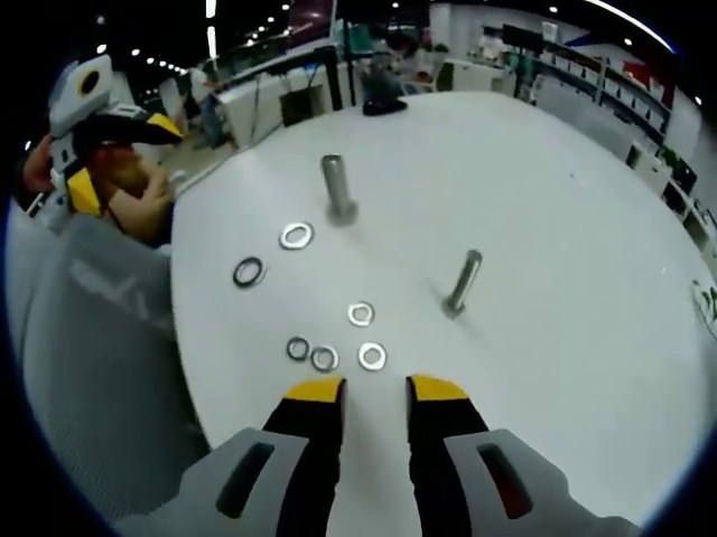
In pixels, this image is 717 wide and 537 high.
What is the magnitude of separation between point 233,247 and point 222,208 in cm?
9.7

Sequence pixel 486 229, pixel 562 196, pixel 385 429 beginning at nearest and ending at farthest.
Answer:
1. pixel 385 429
2. pixel 486 229
3. pixel 562 196

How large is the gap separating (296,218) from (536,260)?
0.246m

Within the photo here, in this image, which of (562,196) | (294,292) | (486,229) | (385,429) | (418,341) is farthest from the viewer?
(562,196)

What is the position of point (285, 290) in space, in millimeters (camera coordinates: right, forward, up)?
(-68, 189, -14)

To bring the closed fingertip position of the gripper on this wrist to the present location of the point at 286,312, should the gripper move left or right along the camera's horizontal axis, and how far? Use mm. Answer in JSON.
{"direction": "left", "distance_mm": 67}

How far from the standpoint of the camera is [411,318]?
6.52 inches

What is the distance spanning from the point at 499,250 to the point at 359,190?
6.41 inches

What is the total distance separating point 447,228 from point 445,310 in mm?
86

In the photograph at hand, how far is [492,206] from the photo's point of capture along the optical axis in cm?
22.9

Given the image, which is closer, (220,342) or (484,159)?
(220,342)

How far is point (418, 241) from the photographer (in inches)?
8.15

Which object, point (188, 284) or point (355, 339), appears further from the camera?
point (188, 284)

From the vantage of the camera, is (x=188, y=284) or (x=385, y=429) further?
(x=188, y=284)

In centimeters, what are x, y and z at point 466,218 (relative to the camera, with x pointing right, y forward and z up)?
(10.0, 22.0, 5.5)

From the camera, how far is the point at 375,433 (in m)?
0.122

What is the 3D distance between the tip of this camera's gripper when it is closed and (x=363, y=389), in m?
0.020

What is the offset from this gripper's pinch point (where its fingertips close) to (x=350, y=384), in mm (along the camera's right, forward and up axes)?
(-15, 17, -10)

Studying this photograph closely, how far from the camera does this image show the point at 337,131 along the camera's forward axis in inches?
15.02

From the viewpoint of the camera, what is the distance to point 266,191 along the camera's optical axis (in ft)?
0.925

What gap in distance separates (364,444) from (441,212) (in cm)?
21.5

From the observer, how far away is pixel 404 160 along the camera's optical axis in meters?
0.295

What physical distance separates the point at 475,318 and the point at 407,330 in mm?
52

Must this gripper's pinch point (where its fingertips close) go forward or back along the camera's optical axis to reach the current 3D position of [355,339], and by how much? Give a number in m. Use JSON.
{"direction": "forward", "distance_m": 0.034}

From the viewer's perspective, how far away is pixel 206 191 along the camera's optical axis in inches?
12.37

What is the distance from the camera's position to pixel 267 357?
156mm

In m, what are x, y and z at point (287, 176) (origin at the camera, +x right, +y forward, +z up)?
(-0.110, 0.298, 0.135)
